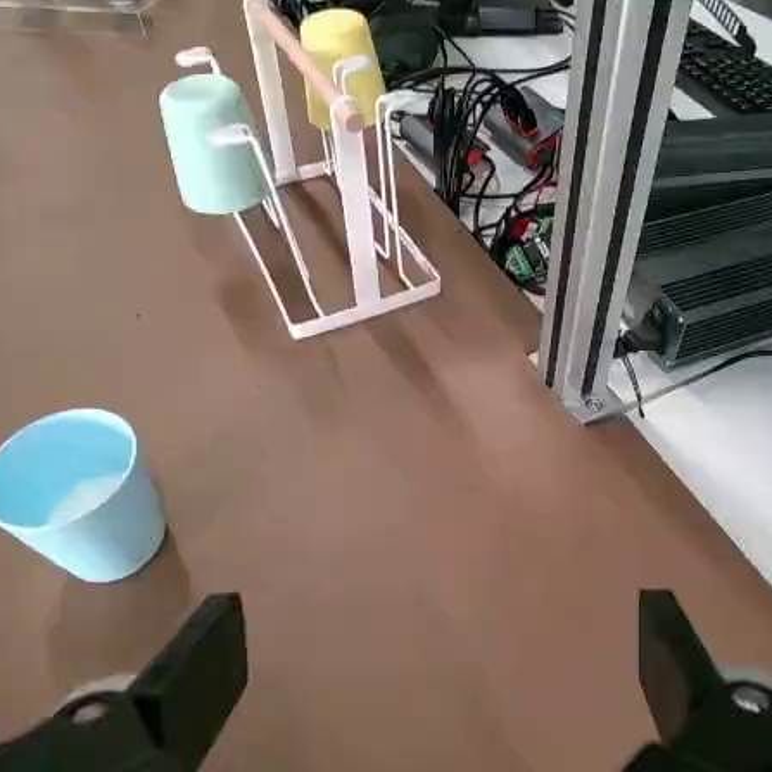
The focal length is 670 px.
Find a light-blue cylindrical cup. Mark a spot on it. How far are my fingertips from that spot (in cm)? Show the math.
Where the fingertips would meet: at (447, 594), depth ≈ 15.6 cm
Light-blue cylindrical cup: at (69, 487), depth ≈ 39.4 cm
Forward = object depth - fingertip depth = 39.4 - 15.6 = 23.8 cm
Right of the fingertips ≈ -23.7 cm
Down from the fingertips ≈ 2.1 cm
Distance = √(forward² + right² + down²) = √(23.8² + (-23.7)² + 2.1²) = 33.7 cm
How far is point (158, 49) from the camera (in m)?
0.917
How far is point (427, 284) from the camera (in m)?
0.569
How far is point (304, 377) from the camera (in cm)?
50.6
